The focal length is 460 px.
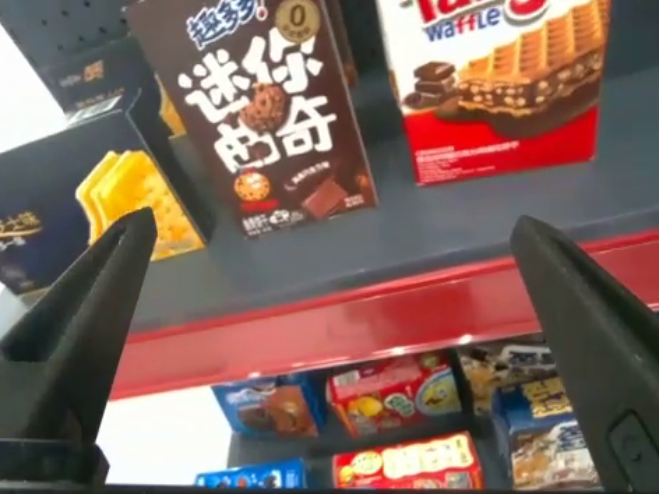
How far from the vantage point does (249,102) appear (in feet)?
0.771

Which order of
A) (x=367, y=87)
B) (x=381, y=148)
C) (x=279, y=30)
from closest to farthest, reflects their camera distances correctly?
(x=279, y=30)
(x=381, y=148)
(x=367, y=87)

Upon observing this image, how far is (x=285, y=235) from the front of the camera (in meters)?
0.293

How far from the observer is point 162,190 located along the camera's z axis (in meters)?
0.277

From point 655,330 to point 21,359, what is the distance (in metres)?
0.112

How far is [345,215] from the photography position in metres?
0.289

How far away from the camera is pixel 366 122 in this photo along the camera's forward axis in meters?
0.369

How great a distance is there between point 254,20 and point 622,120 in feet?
0.730

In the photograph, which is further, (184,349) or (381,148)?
(381,148)

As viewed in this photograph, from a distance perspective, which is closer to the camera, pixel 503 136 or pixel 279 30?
pixel 279 30

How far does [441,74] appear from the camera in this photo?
0.241 metres

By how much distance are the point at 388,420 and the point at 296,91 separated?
0.506 metres

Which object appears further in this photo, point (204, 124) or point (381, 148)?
point (381, 148)

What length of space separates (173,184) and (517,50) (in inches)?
7.95

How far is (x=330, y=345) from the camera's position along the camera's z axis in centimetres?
25.3

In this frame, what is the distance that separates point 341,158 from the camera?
26.1cm

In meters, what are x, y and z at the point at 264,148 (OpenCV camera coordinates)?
(-0.036, -0.055, 0.253)

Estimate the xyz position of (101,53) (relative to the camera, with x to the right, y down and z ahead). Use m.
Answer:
(-0.209, -0.177, 0.406)

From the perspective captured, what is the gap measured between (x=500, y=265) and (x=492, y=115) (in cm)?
8.2

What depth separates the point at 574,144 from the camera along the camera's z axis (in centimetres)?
26.0

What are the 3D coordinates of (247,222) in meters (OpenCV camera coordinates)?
(-0.052, -0.016, 0.291)

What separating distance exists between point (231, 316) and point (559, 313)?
19.1cm

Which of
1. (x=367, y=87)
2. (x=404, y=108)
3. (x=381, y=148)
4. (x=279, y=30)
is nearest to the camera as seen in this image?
(x=279, y=30)
